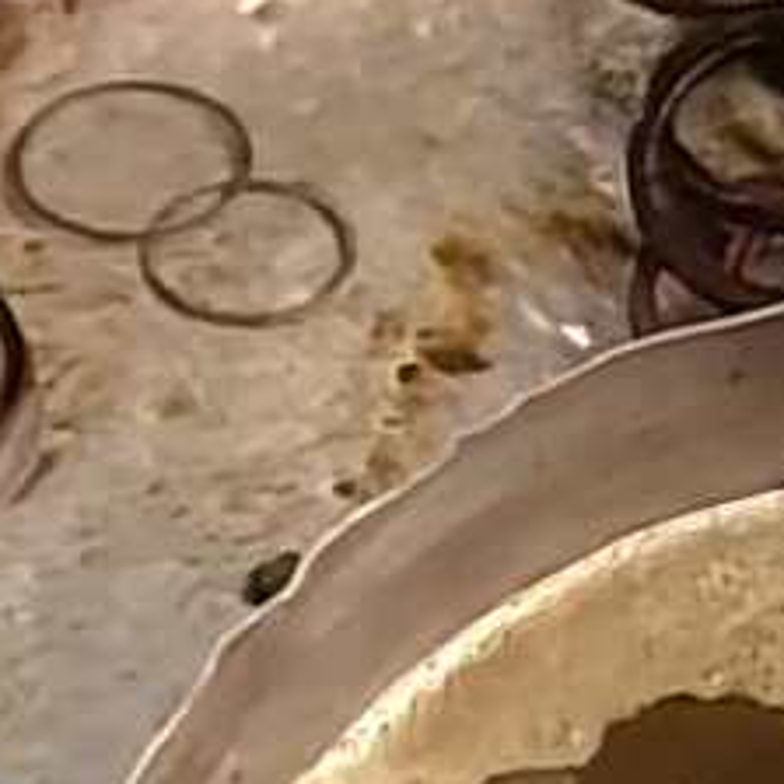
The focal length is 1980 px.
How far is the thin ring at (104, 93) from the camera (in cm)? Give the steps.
Opposite edges: (1, 162), (255, 162)
True size ≈ 13.4 cm
Apparent size = 255 - 1 = 254 px
Depth = focal length × true size / apparent size = 1980 × 13.4 / 254 = 104.5 cm
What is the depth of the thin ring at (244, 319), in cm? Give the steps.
Opposite edges: (132, 254), (358, 254)
True size ≈ 11.5 cm
Apparent size = 358 - 132 = 226 px
Depth = focal length × true size / apparent size = 1980 × 11.5 / 226 = 100.8 cm
